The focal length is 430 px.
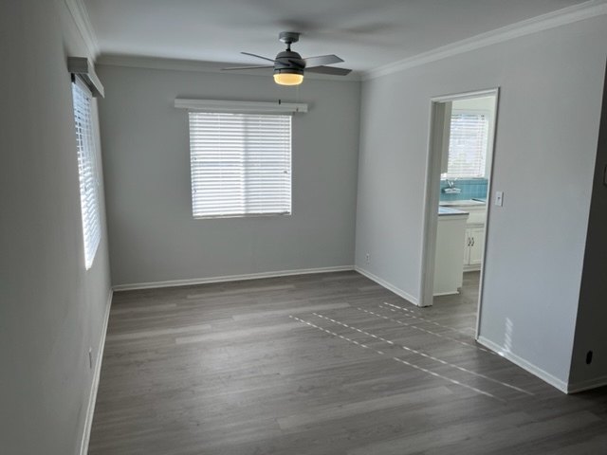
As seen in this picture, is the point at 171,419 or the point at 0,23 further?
the point at 171,419

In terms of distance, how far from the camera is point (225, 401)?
9.52ft

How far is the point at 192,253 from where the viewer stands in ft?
17.2

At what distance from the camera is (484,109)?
6.30 meters

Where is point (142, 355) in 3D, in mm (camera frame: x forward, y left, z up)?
(3498, 1297, -1037)

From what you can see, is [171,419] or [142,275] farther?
[142,275]

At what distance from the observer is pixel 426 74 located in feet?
14.2

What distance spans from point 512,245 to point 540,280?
1.12 feet

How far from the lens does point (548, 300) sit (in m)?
3.11

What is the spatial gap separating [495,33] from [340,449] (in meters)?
3.19

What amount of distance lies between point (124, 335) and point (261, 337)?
4.01 feet

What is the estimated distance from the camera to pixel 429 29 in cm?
333

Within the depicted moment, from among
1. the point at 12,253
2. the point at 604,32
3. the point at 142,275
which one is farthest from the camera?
the point at 142,275

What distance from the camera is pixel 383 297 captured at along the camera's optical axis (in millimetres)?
4953

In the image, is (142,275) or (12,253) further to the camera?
(142,275)

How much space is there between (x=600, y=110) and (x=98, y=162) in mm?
4141

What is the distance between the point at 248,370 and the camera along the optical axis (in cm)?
331

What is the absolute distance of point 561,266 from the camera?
2994mm

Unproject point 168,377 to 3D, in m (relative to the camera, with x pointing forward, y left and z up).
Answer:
(3.18, 0.99, -1.10)

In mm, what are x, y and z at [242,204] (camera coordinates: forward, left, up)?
(5379, 759, 288)

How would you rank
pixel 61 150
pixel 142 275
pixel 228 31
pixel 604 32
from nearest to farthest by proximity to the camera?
1. pixel 61 150
2. pixel 604 32
3. pixel 228 31
4. pixel 142 275

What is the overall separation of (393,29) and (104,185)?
3390 mm

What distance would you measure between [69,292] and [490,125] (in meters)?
6.05
